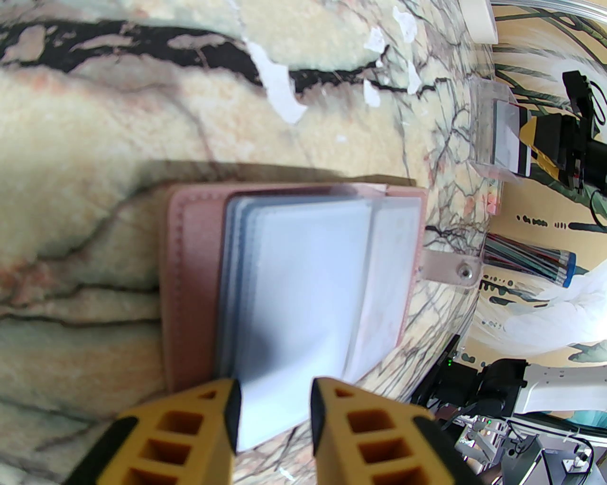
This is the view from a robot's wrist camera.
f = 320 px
To center on the tape roll at (x=479, y=19), the arm must translate right.
The axial distance from the jaws to the tape roll at (x=479, y=19) is 25.6 cm.
To point straight at the tape roll at (x=479, y=19), the robot's hand shifts in its camera picture up.
